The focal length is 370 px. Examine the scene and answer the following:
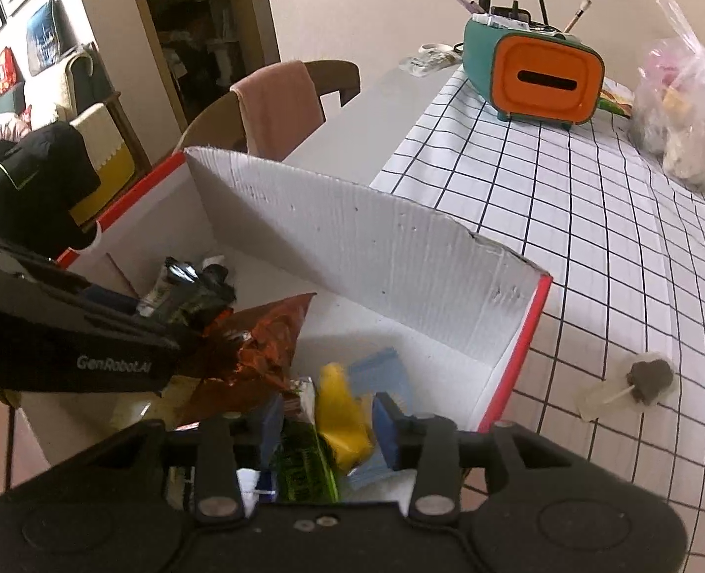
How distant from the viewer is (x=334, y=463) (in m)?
0.19

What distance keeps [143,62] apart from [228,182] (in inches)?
72.06

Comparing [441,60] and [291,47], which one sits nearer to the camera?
[441,60]

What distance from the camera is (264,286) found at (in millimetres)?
298

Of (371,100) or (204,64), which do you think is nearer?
(371,100)

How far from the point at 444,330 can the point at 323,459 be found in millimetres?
117

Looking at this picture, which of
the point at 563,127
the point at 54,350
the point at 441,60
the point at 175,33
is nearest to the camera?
the point at 54,350

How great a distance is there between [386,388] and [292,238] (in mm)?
127

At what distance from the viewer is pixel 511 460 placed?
0.223 ft

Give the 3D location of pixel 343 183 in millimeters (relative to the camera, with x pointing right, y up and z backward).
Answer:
(-5, 60, -206)

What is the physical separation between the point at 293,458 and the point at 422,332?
0.13 metres

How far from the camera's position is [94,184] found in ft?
4.13

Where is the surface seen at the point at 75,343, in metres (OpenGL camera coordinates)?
(-0.071, -0.013, -0.074)

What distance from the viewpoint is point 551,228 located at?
330 mm

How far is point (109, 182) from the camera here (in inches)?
53.65

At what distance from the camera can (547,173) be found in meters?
0.39

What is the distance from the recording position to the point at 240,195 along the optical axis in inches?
10.54

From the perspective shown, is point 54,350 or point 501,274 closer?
point 54,350

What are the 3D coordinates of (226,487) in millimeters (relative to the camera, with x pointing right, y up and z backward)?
(-23, -37, -58)

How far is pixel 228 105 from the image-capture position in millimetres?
511

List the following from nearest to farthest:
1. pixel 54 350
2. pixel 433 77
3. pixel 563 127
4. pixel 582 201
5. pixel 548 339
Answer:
pixel 54 350 → pixel 548 339 → pixel 582 201 → pixel 563 127 → pixel 433 77

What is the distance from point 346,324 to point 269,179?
0.387 feet

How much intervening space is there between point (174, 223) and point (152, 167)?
1784 millimetres
